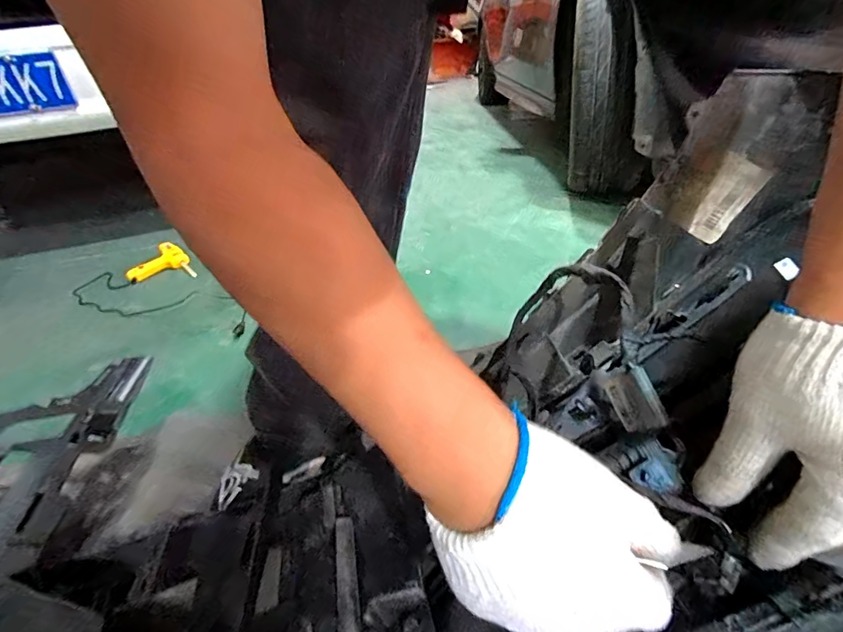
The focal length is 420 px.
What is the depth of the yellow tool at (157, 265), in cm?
120.0
